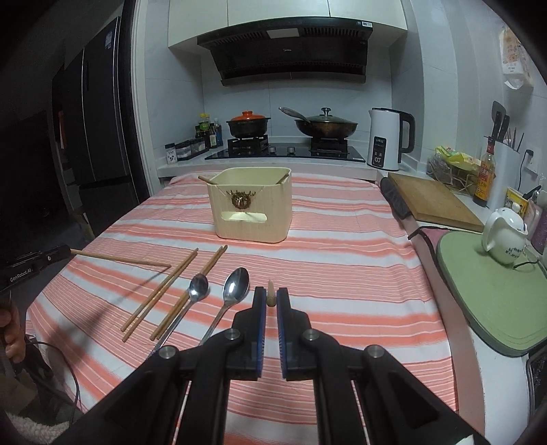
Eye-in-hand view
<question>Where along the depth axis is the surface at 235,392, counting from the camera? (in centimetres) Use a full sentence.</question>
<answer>From where the picture was taken, the surface at 235,392 is about 18.6 cm away.</answer>
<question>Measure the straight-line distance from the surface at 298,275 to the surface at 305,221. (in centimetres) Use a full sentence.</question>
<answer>As the crow flies, the surface at 298,275 to the surface at 305,221 is 18.3 cm.</answer>
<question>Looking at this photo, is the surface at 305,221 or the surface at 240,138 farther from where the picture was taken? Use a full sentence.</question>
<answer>Ranking the surface at 305,221 and the surface at 240,138 by depth, the farther comes out as the surface at 240,138.</answer>
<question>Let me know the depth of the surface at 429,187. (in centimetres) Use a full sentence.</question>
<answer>The estimated depth of the surface at 429,187 from the camera is 49.2 cm.</answer>
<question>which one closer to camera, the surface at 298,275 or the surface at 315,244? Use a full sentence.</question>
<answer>Comparing the surface at 298,275 with the surface at 315,244, the nearer to the camera is the surface at 298,275.</answer>
